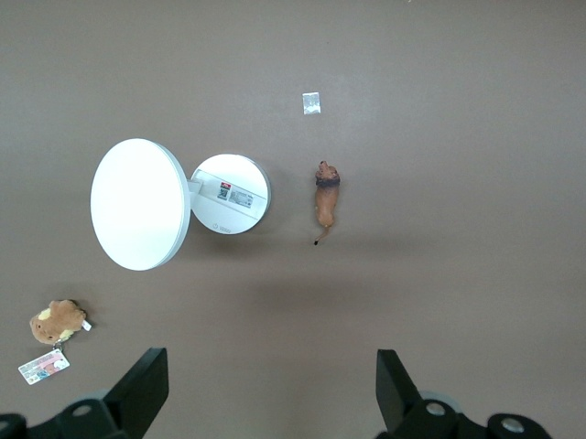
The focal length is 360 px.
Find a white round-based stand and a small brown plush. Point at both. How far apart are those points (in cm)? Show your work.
White round-based stand: at (143, 200), depth ≈ 31.3 cm
Small brown plush: at (56, 324), depth ≈ 57.3 cm
Gap in the image plane ≈ 31.5 cm
Depth gap = 57.3 - 31.3 = 26.0 cm
Straight-line distance = sqrt(gap in the image plane^2 + depth gap^2) = sqrt(31.5^2 + 26.0^2) = 40.8 cm
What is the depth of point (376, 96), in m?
0.515
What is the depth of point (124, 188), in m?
0.320
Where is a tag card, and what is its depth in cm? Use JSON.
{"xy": [48, 365], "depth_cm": 61.3}
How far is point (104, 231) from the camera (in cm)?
33.4
